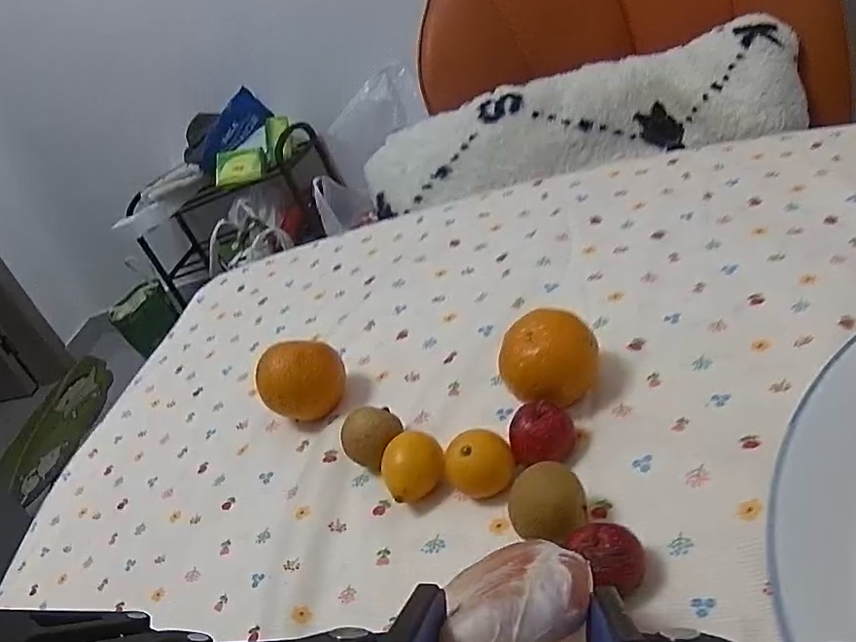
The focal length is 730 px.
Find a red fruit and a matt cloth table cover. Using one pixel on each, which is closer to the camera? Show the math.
Red fruit: pixel (540, 430), depth ~ 26.1 cm
Matt cloth table cover: pixel (719, 271), depth ~ 32.4 cm
Depths: 26.1 < 32.4
Closer to the camera: red fruit
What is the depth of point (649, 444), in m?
0.260
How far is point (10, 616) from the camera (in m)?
0.182
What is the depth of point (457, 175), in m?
0.710
